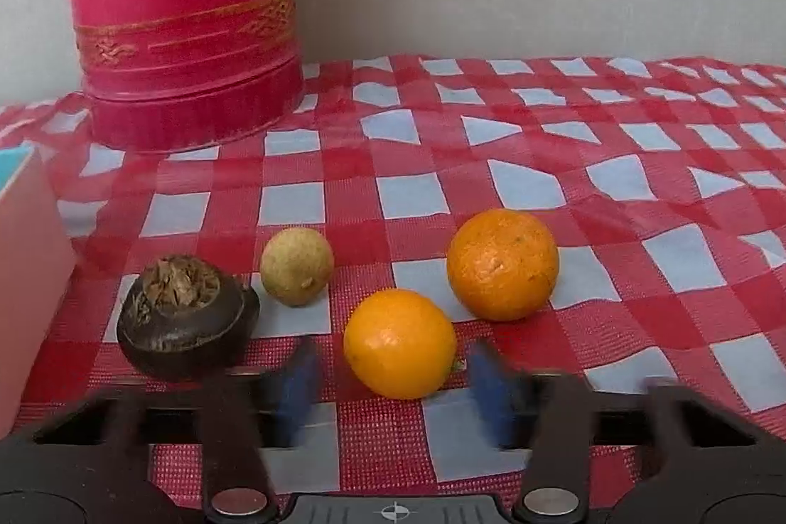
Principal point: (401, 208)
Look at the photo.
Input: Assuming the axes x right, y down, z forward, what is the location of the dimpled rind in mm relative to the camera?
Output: [34, 14, 166]
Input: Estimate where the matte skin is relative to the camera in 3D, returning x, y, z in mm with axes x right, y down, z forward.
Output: [-33, 16, 178]
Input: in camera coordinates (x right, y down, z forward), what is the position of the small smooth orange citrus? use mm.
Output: [2, 33, 143]
